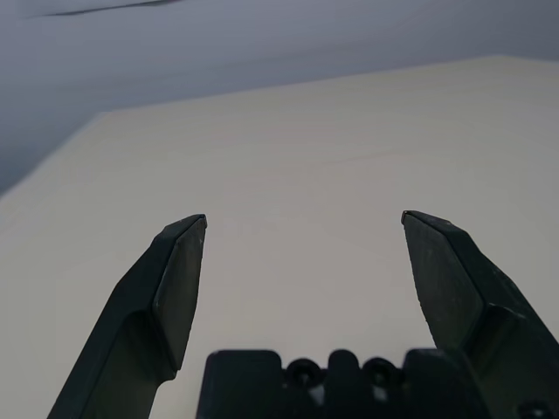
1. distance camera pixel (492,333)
3.0 in.
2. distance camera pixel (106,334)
2.6 in.
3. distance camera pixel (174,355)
3.3 in.
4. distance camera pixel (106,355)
2.5 in.
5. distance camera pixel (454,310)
3.4 in.
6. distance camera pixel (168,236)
3.7 in.
